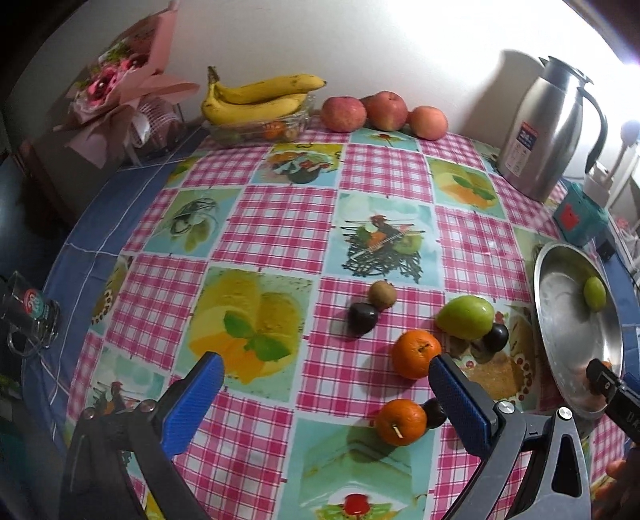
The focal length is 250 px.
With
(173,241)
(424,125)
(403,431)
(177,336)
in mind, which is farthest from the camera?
(424,125)

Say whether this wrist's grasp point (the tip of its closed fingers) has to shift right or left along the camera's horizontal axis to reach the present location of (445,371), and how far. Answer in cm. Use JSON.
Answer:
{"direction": "right", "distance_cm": 5.1}

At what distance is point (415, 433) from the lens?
0.445 feet

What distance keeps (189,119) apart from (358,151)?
0.421 m

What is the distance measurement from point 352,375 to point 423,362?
0.057 metres

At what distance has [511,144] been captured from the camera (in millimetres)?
274

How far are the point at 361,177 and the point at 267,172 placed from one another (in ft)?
0.419

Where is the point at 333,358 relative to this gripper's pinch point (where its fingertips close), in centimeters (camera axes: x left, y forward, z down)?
(-0.8, 6.3, 2.8)

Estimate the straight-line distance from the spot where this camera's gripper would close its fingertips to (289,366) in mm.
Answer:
75

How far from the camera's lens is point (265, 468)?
0.146 metres

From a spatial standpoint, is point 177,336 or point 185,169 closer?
point 177,336

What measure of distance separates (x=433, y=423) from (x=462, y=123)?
514 mm

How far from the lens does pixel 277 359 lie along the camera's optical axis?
0.637ft

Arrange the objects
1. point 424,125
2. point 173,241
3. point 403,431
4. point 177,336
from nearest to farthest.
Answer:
point 403,431 < point 177,336 < point 173,241 < point 424,125

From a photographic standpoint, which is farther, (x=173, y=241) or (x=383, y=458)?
(x=173, y=241)

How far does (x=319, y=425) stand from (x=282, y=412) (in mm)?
30

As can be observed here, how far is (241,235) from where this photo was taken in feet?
0.853

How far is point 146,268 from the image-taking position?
244mm

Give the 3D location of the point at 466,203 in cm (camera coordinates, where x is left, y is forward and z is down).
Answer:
(-18.9, 27.7, -10.5)

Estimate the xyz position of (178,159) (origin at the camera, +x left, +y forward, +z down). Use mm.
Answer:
(277, 365, -233)

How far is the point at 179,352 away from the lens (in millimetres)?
195

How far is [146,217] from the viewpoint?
290 millimetres

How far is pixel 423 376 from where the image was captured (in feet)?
0.533

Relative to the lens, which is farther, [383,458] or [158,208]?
[158,208]

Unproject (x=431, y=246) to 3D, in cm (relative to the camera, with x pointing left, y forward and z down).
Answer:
(-11.5, 24.4, -3.8)

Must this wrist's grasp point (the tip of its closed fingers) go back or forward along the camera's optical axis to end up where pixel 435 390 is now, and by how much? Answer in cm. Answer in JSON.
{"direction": "back", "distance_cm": 3.5}

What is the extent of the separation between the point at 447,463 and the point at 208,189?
0.418m
